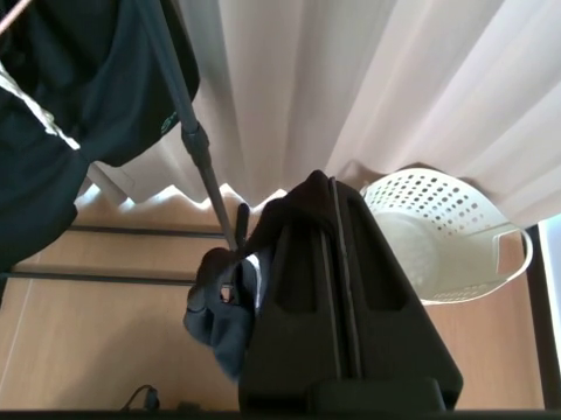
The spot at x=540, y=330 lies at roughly 48 inches from the camera.
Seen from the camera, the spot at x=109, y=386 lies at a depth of 46 inches.
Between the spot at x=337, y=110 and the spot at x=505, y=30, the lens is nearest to the spot at x=505, y=30.
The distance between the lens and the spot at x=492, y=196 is 44 inches.
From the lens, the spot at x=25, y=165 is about 21 inches away.
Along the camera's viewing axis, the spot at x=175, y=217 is 53 inches out.
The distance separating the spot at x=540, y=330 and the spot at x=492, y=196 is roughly 20 inches.
